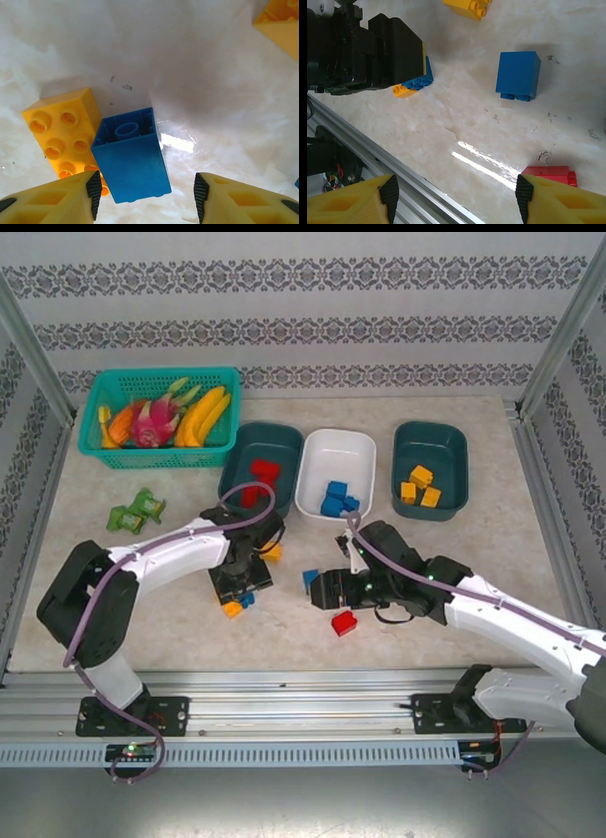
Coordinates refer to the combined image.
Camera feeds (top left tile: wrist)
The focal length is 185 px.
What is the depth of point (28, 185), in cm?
13.4
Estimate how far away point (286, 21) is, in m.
0.073
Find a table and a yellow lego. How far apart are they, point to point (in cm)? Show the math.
Table: pixel (196, 60), depth ≈ 10.0 cm
Yellow lego: pixel (63, 133), depth ≈ 9.4 cm
Difference in the image plane ≈ 8.0 cm
Depth difference = 10.0 - 9.4 = 0.6 cm
Straight-line distance = √(difference in the image plane² + depth difference²) = √(8.0² + 0.6²) = 8.0 cm
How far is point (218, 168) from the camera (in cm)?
13.1
